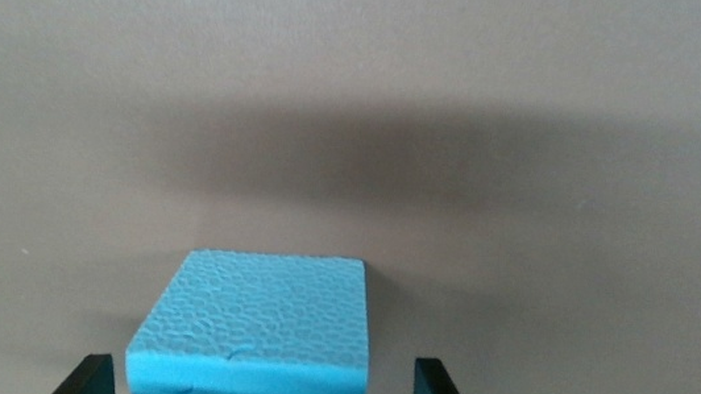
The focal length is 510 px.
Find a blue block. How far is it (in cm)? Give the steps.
Pixel: (248, 360)
Edge pixels: (127, 374), (366, 374)
Size in pixels = 366 − 127 = 239 px
Actual size ≈ 6.0 cm
Depth = focal length × actual size ÷ size in pixels = 510 × 6.0 ÷ 239 = 12.8 cm
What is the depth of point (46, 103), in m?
0.169
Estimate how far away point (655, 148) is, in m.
0.157
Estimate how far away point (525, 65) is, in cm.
15.5
